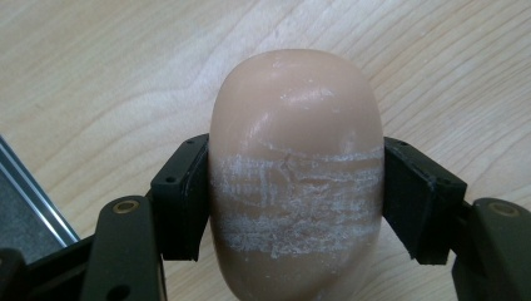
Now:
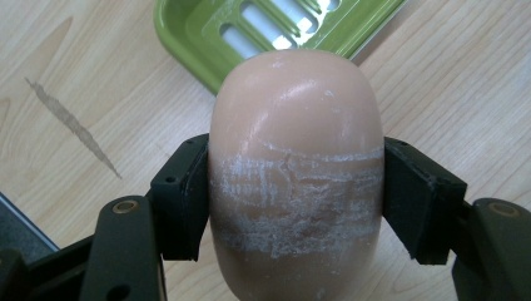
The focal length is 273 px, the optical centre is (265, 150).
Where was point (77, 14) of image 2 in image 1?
out of view
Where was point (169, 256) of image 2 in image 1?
on the gripper
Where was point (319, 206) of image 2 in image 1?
moved
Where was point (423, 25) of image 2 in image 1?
out of view
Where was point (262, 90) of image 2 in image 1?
moved
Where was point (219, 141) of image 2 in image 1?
moved
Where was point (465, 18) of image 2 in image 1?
out of view
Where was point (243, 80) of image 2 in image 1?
moved
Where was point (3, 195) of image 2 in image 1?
out of view
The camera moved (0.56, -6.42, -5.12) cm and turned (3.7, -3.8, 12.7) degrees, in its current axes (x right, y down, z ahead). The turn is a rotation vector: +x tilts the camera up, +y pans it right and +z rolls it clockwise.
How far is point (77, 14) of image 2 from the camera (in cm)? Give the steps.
In image 1: out of view, so can't triangulate
Depth by eye ≈ 17.6 cm
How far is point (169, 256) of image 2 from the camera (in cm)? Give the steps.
In image 1: it moves with the camera, so can't triangulate
Depth by eye ≈ 7.2 cm
